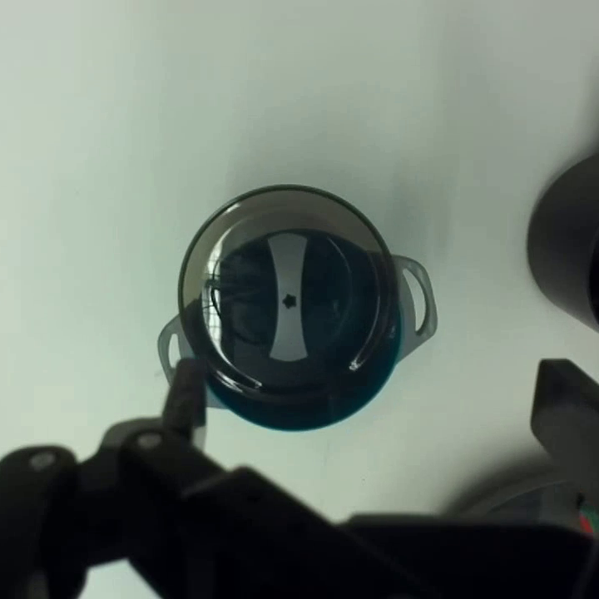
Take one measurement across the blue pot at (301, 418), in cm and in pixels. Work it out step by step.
Physical size ~ 12.9 cm
Edges: (201, 226), (379, 389)
Size in the image = sqrt((379 - 201)**2 + (389 - 226)**2) = 241 px
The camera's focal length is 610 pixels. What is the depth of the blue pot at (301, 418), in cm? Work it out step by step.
Depth = focal length * physical size / size in the image = 610 * 12.9 / 241 = 32.7 cm
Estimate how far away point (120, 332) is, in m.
0.405
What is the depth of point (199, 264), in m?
0.312
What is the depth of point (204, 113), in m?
0.367
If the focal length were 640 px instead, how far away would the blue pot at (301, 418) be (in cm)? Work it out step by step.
Depth = focal length * physical size / size in the image = 640 * 12.9 / 241 = 34.3 cm
